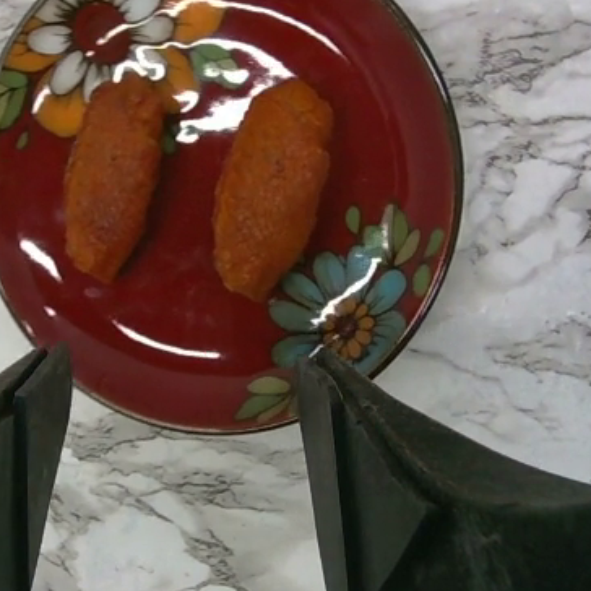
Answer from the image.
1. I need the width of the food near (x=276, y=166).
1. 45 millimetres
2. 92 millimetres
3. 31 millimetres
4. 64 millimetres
3.
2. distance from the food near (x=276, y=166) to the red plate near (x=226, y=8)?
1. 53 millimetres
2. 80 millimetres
1.
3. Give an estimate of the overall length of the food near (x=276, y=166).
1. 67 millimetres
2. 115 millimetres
1.
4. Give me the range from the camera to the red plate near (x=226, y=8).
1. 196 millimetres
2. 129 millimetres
1.
